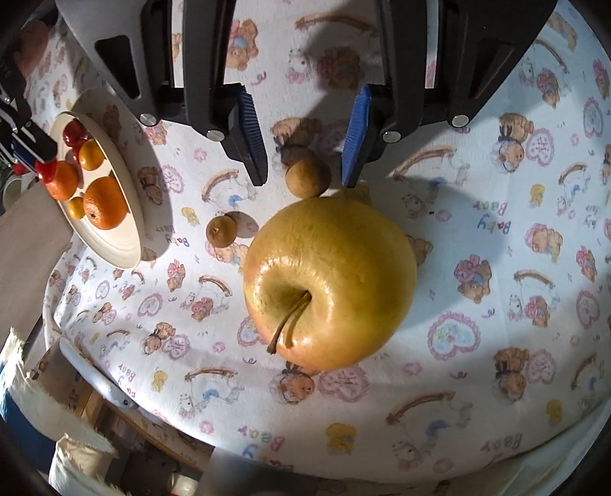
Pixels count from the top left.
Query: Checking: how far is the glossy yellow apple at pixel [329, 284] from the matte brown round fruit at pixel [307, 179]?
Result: 5.4 cm.
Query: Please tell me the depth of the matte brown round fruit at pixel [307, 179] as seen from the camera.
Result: 11.4 cm.
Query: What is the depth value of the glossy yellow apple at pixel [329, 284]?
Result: 8.9 cm.
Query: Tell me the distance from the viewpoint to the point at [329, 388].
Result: 11.3 cm.
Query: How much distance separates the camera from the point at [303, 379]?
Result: 12.0 cm.
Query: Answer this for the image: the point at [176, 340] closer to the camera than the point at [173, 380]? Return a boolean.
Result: False
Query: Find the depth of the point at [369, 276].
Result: 8.5 cm.
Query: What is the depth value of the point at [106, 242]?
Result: 21.9 cm.
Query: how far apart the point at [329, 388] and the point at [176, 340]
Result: 12.7 cm.
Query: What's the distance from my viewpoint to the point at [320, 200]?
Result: 10.7 cm.
